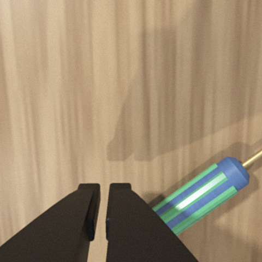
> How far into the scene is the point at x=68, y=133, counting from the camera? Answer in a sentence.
The camera is 17cm from the point at x=68, y=133.
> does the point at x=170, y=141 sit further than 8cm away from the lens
yes
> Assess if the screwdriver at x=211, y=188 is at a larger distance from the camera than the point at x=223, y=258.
no
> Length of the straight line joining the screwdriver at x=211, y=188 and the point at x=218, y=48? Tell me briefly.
Just about 7cm.
